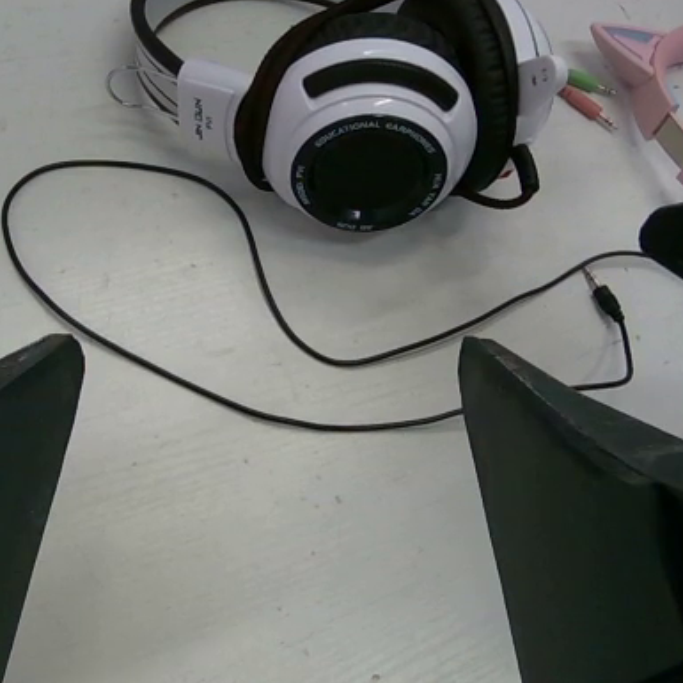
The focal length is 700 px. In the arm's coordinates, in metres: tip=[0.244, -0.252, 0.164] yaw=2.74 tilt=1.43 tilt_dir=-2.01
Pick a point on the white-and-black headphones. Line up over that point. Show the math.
White-and-black headphones: pixel (394, 103)
Where the gripper would land: (185, 503)
Gap right in the picture ≈ 0.059 m
Gap up in the picture ≈ 0.136 m
Picture right, in the arm's axes = (cos(yaw), sin(yaw)) = (cos(2.74), sin(2.74)) = (-0.920, 0.391)
Picture up, in the arm's axes = (-sin(yaw), cos(yaw)) = (-0.391, -0.920)
Move = gap right × picture right + gap up × picture up = 0.059 × (-0.920, 0.391) + 0.136 × (-0.391, -0.920) = (-0.107, -0.102) m
Goal = tip + move = (0.244, -0.252) + (-0.107, -0.102) = (0.137, -0.354) m
Length of the move = √((-0.107)² + (-0.102)²) = 0.148 m
Lined up before the move (within 0.02 m)? 0.148 ≥ 0.02, so no
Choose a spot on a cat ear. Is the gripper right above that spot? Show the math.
Cat ear: pixel (627, 47)
Where the gripper would land: (185, 503)
Gap right in the picture ≈ 0.241 m
Gap up in the picture ≈ 0.276 m
Picture right, in the arm's axes = (cos(yaw), sin(yaw)) = (cos(2.74), sin(2.74)) = (-0.920, 0.391)
Picture up, in the arm's axes = (-sin(yaw), cos(yaw)) = (-0.391, -0.920)
Move = gap right × picture right + gap up × picture up = 0.241 × (-0.920, 0.391) + 0.276 × (-0.391, -0.920) = (-0.330, -0.160) m
Goal = tip + move = (0.244, -0.252) + (-0.330, -0.160) = (-0.086, -0.412) m
Length of the move = √((-0.330)² + (-0.160)²) = 0.367 m
Lined up (within 0.02 m)? 0.367 ≥ 0.02, so no
